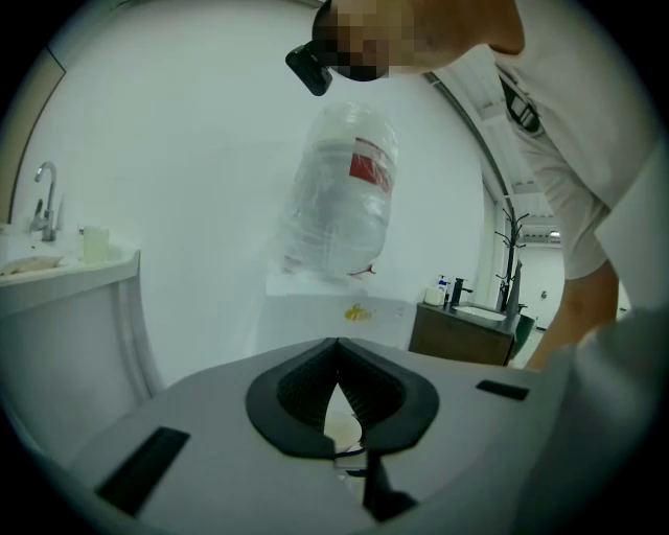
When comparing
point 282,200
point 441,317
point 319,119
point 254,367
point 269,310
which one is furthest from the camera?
point 441,317

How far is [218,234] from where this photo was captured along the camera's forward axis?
383mm

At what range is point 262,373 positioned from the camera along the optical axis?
6.2 centimetres

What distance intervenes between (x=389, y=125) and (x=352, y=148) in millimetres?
204

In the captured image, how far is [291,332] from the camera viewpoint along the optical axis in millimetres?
220

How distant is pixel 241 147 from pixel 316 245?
396 mm

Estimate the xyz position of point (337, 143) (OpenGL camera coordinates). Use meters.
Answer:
(0.004, 0.232, -0.255)

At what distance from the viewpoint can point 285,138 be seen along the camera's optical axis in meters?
0.409

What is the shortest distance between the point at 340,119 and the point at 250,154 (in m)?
0.292

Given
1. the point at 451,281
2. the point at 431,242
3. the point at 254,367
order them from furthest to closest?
the point at 451,281, the point at 431,242, the point at 254,367

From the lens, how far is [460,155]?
91.5 centimetres

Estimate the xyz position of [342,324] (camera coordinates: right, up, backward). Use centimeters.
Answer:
(1.2, -9.8, -25.2)

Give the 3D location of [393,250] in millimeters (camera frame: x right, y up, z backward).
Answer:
(253, 67, -658)

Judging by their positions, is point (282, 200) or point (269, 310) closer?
point (269, 310)

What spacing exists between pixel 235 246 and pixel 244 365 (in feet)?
1.405

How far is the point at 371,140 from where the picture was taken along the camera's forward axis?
0.874ft

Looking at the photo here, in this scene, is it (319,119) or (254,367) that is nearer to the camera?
(254,367)

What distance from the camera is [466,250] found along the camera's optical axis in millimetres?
1054

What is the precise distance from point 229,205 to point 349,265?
1.230 ft

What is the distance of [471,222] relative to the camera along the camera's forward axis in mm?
1070

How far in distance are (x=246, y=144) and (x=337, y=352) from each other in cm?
56.7

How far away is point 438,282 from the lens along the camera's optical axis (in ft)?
2.746

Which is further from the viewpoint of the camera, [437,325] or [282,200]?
[437,325]
